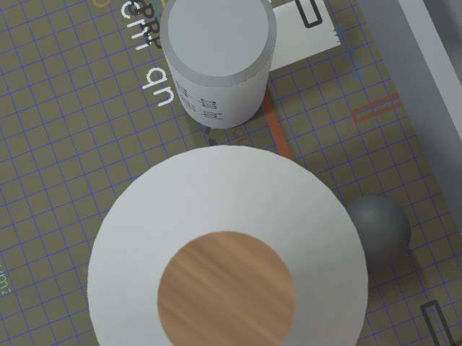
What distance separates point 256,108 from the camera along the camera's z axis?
18.74 inches

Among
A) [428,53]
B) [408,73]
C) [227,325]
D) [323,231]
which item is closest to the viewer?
[227,325]

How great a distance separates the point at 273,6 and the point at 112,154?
0.134m

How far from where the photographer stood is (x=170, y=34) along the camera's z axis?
0.362 metres

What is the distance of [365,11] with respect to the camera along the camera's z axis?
1.613 feet

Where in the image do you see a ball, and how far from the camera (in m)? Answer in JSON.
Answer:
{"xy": [380, 230], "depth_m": 0.444}

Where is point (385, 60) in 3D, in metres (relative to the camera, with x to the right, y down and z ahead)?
(0.094, -0.068, 0.492)

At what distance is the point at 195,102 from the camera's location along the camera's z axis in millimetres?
418

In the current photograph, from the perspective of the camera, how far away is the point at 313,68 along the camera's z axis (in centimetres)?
49.6

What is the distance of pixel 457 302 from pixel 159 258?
32.0 cm

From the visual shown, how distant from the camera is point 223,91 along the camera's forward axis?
1.227 feet

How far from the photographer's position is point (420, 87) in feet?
1.467

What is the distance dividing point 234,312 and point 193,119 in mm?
325

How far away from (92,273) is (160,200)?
36 mm

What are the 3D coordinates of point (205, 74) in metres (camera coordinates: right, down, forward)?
(-0.011, -0.044, 0.360)

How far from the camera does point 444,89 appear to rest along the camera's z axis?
419mm

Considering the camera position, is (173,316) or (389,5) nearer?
(173,316)

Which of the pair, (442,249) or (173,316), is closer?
(173,316)
